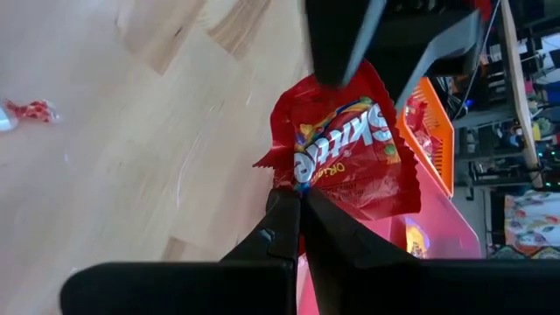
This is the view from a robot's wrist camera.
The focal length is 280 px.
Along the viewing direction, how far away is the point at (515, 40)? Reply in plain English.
Looks like 2554 mm.
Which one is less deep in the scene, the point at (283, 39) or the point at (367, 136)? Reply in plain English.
The point at (367, 136) is closest.
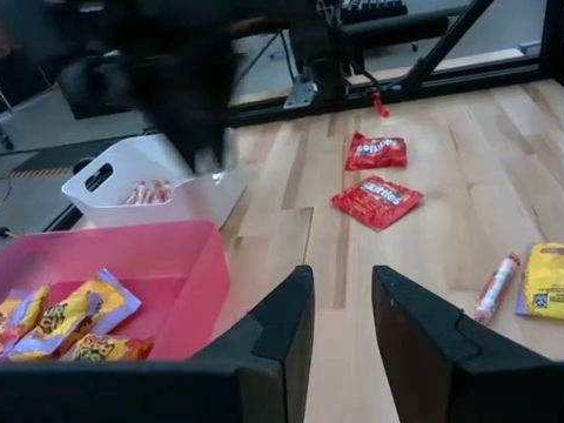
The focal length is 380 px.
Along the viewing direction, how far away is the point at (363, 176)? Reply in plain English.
Looks like 483 mm.
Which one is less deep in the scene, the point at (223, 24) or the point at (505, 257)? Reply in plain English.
The point at (223, 24) is closest.
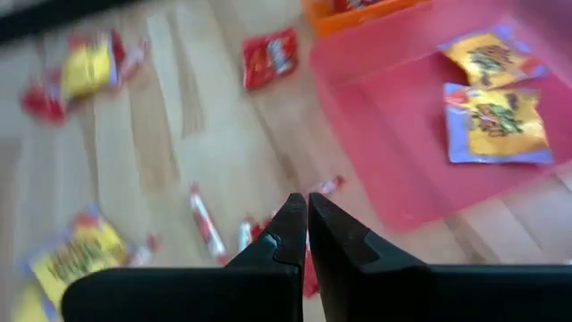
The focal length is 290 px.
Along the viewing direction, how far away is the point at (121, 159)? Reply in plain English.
Looks like 319 mm.
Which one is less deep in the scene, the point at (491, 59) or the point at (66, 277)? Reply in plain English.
The point at (66, 277) is closest.
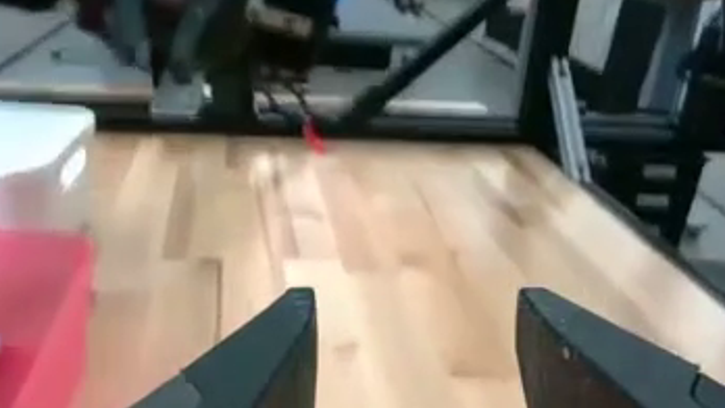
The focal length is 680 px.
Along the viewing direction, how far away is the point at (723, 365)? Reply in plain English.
Looks like 426 mm.
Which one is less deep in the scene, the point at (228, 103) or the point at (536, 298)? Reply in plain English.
The point at (536, 298) is closest.
